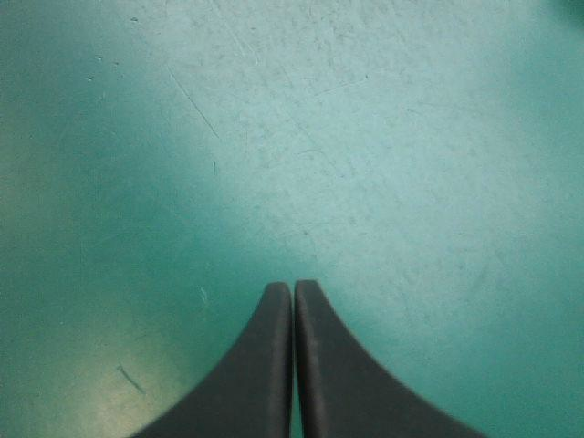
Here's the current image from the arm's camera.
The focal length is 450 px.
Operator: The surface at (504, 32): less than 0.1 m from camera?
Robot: No.
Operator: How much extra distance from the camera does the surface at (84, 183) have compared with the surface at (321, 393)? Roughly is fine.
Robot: 0.18 m.
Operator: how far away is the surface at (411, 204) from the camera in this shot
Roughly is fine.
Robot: 0.24 m.
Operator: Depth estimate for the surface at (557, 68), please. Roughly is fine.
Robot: 0.25 m.
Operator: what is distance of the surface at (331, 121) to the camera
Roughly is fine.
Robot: 0.25 m.
